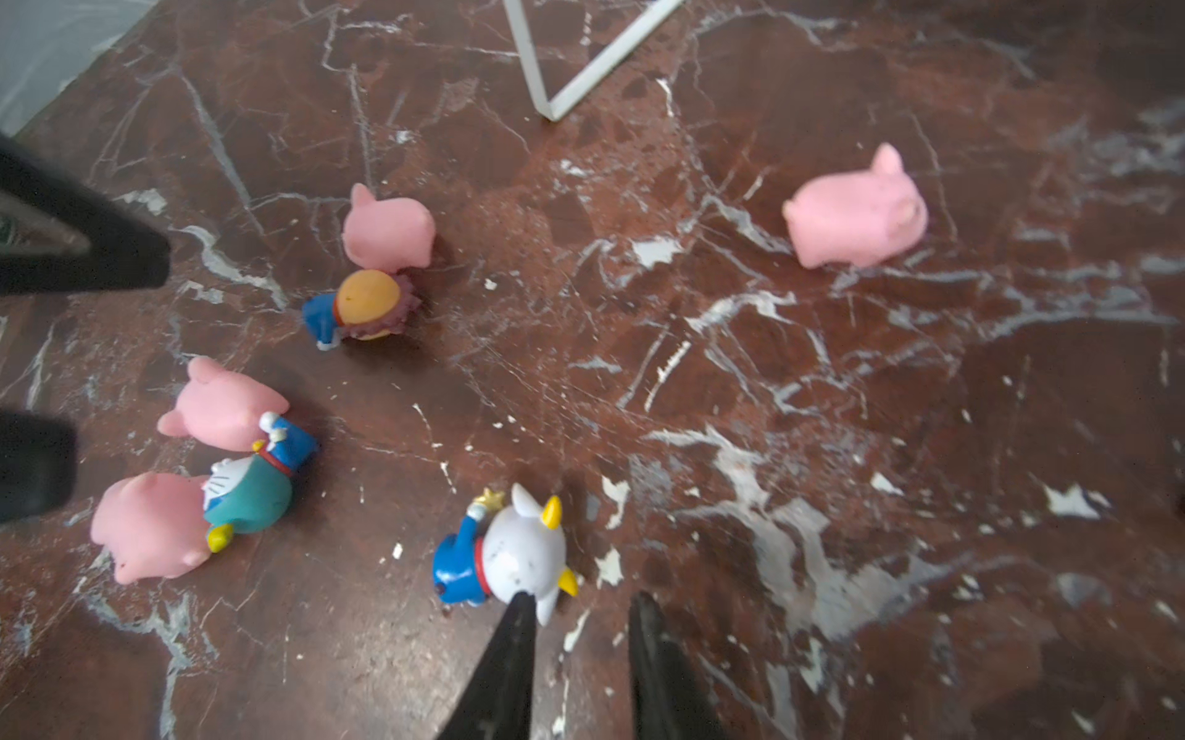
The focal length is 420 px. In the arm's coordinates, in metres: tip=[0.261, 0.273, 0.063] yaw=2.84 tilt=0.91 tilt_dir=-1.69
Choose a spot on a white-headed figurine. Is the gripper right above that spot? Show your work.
White-headed figurine: at (522, 557)
Where the gripper would land: (607, 597)
Gap right in the picture ≈ -0.022 m
Gap up in the picture ≈ 0.011 m
Picture right, in the arm's axes = (cos(yaw), sin(yaw)) = (cos(2.84), sin(2.84)) = (-0.955, 0.297)
Picture up, in the arm's axes = (-sin(yaw), cos(yaw)) = (-0.297, -0.955)
Move = gap right × picture right + gap up × picture up = -0.022 × (-0.955, 0.297) + 0.011 × (-0.297, -0.955) = (0.018, -0.017) m
Goal = tip + move = (0.261, 0.273) + (0.018, -0.017) = (0.279, 0.256) m
Distance to move = √(0.018² + (-0.017)²) = 0.025 m
Lined up (within 0.02 m)? 0.025 ≥ 0.02, so no
